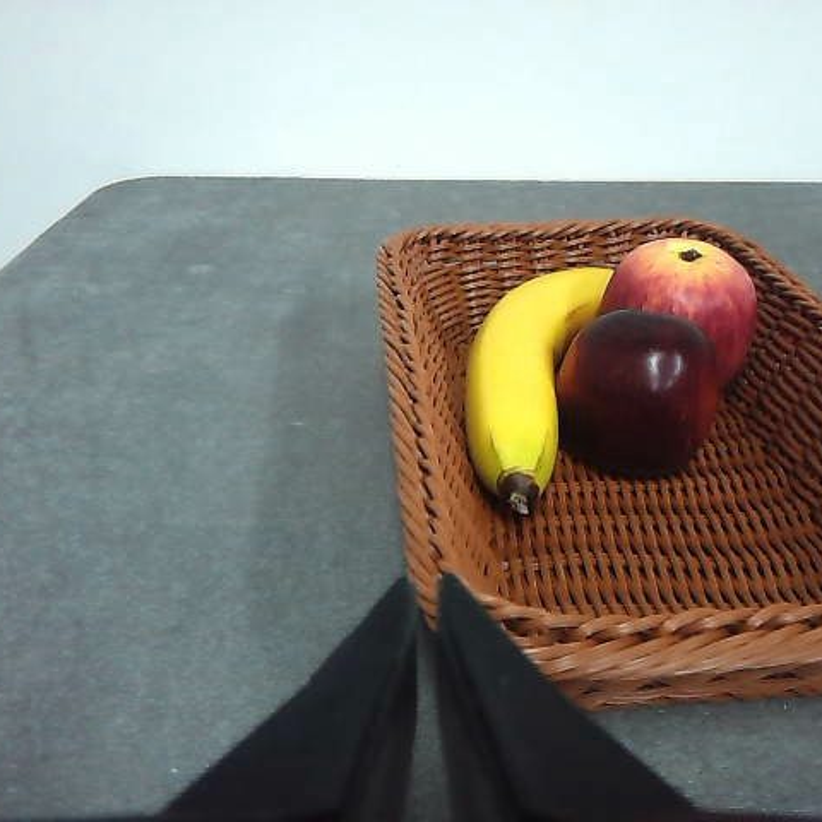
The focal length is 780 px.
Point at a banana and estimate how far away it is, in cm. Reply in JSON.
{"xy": [519, 386], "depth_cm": 31.8}
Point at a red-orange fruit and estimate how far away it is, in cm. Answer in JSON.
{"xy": [687, 288], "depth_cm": 34.1}
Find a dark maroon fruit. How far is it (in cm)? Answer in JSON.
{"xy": [637, 386], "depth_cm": 30.4}
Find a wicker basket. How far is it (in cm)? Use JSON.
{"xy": [673, 624], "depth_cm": 19.8}
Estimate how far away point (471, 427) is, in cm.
31.2
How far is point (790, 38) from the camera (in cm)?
66.8
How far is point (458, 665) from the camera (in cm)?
9.5
